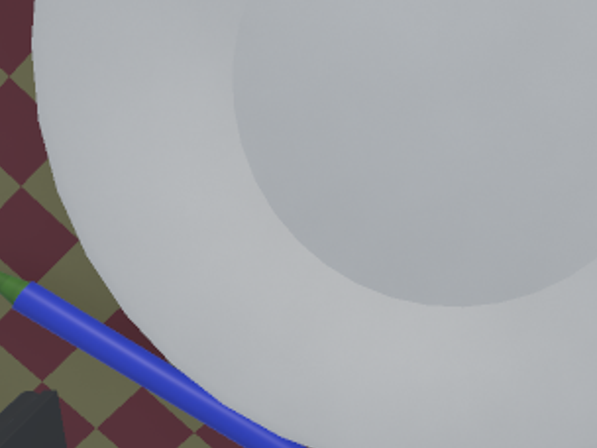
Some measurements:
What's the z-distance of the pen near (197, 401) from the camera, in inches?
Depth: 9.1 inches.
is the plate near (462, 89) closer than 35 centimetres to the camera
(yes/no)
yes
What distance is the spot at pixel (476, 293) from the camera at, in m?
0.214 metres, roughly.
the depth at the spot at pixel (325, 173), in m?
About 0.212 metres from the camera.
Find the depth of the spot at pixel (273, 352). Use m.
Around 0.218 metres.
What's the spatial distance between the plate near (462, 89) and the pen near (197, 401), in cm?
11.4 centimetres
